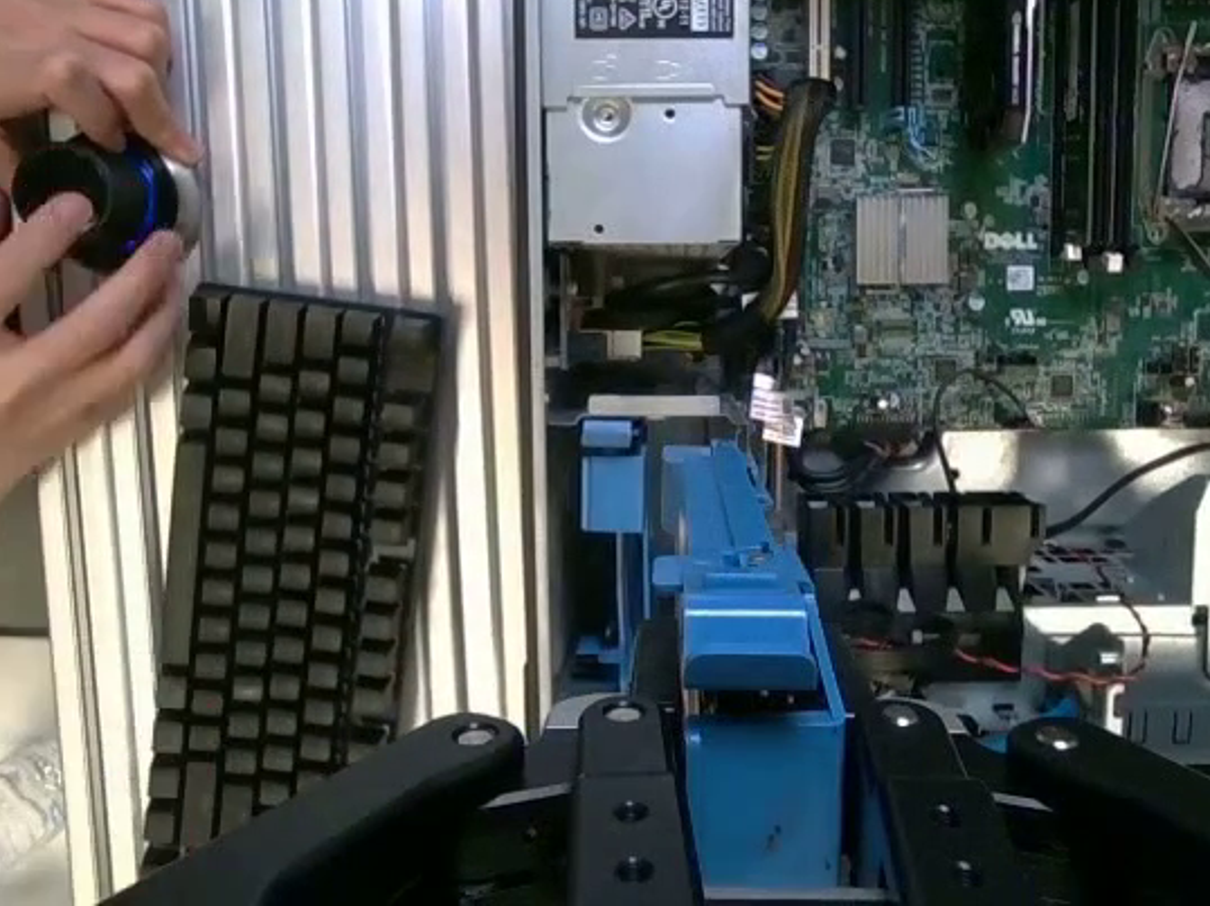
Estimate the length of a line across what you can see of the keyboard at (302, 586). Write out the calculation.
True span ≈ 12.0 cm
Edges: (167, 575), (407, 596)
Span in pixels = sqrt((407 - 167)^2 + (596 - 575)^2) = 241 px
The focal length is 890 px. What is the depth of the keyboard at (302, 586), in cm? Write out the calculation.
Depth = focal length * true span / span in pixels = 890 * 12.0 / 241 = 44.3 cm
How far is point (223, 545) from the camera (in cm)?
43.4
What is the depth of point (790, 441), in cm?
38.2
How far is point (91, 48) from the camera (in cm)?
39.9
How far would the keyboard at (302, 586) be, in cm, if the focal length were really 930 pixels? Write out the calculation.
Depth = focal length * true span / span in pixels = 930 * 12.0 / 241 = 46.3 cm
